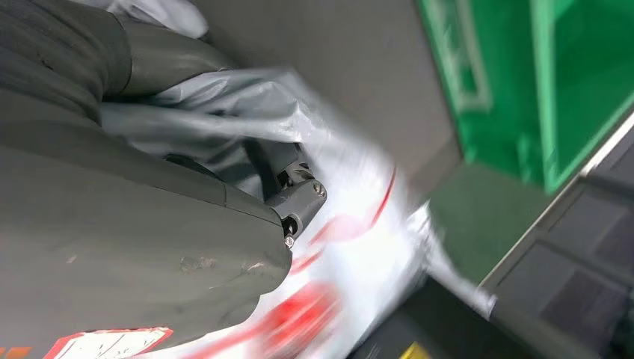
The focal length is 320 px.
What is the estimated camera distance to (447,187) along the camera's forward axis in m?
0.415
